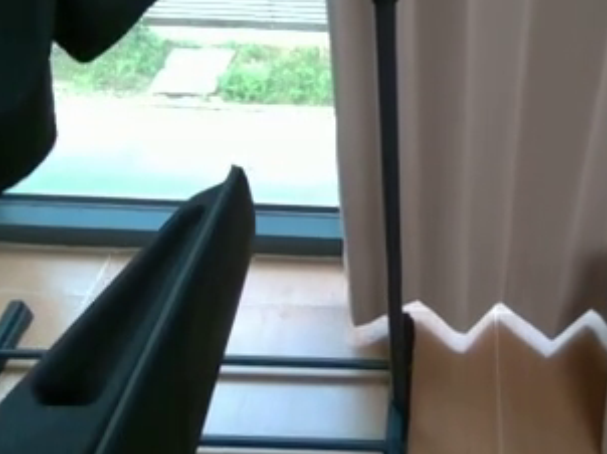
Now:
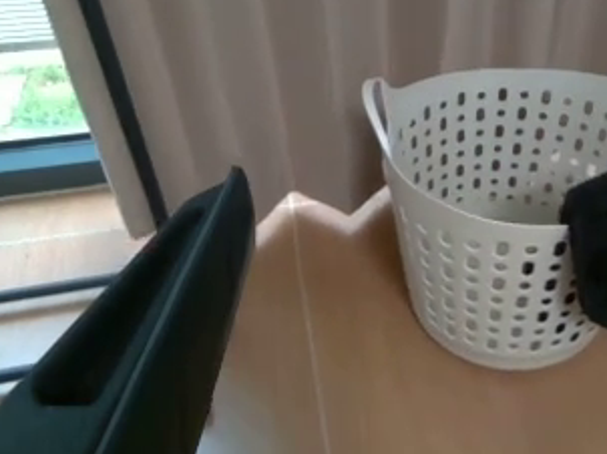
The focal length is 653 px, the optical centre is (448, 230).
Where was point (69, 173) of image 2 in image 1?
[308, 245]
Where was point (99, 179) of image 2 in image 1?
[334, 253]
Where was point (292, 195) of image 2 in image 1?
[499, 305]
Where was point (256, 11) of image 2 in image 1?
[511, 156]
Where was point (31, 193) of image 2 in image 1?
[272, 254]
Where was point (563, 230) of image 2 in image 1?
out of view
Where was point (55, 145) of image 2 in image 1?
[300, 216]
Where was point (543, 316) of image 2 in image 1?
out of view
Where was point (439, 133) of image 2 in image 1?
out of view
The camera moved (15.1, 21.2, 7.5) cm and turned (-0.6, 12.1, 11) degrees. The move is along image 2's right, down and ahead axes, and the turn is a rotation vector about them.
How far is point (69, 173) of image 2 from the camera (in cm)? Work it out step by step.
Match in image 1: (308, 245)
Lens distortion: too large to triangulate
Estimated depth ≈ 123.3 cm
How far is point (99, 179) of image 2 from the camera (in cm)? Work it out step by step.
Match in image 1: (334, 253)
Lens distortion: small
Without the rotation = (334, 253) rotated by (0.6, -12.1, -11) degrees = (192, 284)
Disparity in y = 284 − 179 = 105 px
Pixels from centre = 284 − 230 = 54 px
Depth = (focal length × move down − pixels from centre × move ahead) / disparity = (653 × 21.2 − 54 × 7.5) / 105 = (13843.6 − 405) / 105 = 13438.6 / 105 = 128.0 cm
